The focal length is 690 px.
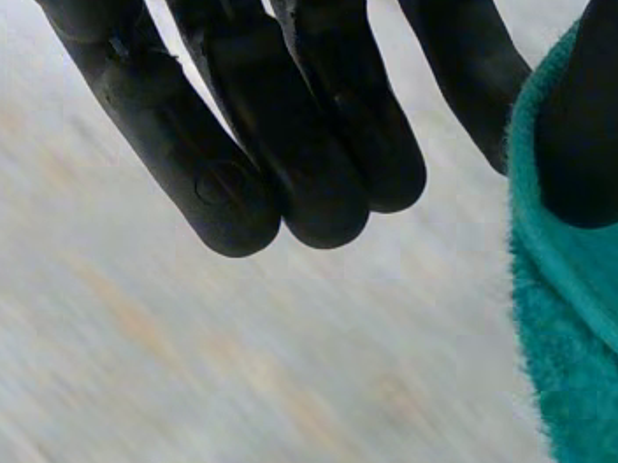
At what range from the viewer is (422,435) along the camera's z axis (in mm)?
487

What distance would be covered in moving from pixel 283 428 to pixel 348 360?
6.8cm

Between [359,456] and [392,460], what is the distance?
0.079 feet

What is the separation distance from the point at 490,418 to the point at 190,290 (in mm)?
246

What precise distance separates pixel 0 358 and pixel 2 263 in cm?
7.3

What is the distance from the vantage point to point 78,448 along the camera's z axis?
0.520 metres

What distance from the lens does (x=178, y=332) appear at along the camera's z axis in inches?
21.09

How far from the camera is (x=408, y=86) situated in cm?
57.2

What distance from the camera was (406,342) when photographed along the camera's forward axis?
1.671 ft

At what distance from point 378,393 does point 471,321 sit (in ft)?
0.288

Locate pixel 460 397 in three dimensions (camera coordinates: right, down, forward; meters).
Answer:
(0.111, 0.122, 0.491)

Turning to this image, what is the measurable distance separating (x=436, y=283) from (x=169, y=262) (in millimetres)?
207

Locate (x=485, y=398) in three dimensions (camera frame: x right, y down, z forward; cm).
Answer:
(12.9, 12.3, 48.8)

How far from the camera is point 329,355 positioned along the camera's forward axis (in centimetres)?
51.5

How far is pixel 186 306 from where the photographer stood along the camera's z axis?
541 millimetres

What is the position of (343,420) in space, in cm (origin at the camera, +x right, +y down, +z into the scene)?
(2.6, 13.8, 49.9)

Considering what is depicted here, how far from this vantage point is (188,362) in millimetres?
528

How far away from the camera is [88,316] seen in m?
0.548
